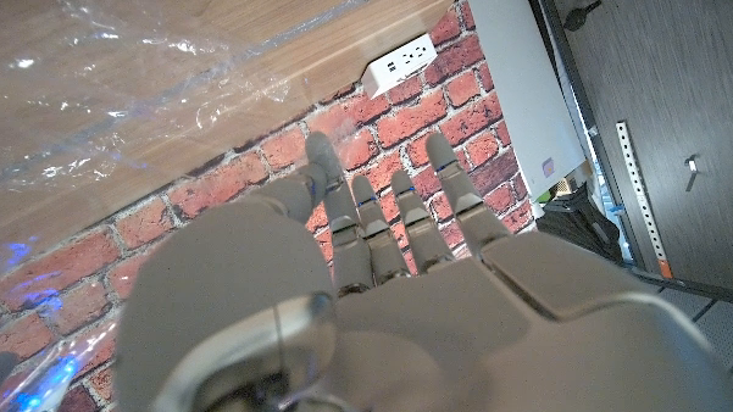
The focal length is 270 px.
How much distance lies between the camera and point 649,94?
3.989 ft

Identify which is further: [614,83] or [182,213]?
[614,83]

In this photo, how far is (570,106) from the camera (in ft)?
5.013

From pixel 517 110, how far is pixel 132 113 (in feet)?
5.265

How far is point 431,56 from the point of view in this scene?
1.758 ft

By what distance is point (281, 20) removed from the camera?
25.7 cm

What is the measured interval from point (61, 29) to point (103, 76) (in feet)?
0.162

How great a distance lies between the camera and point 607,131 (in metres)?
1.422

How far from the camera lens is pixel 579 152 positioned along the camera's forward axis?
5.156ft

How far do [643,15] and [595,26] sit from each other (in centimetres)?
16.9

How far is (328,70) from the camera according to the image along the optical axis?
0.436 meters

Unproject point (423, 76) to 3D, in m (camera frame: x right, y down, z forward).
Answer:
(0.129, -0.269, 0.625)

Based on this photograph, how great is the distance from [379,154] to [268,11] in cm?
38.7

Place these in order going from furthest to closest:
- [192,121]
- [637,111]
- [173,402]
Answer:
1. [637,111]
2. [192,121]
3. [173,402]

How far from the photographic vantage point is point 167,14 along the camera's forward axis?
0.606 ft

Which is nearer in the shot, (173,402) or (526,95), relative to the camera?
(173,402)

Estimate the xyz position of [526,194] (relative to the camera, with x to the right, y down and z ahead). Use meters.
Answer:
(0.420, -0.027, 0.718)

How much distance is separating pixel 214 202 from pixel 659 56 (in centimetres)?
170.9

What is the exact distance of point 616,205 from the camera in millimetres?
1545

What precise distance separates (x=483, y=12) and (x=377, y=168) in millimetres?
1237

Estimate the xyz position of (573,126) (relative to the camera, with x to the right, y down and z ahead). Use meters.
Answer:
(1.168, -0.411, 1.553)

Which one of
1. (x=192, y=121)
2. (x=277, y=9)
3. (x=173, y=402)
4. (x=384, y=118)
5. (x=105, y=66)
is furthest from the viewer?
(x=384, y=118)

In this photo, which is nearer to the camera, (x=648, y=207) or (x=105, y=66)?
(x=105, y=66)
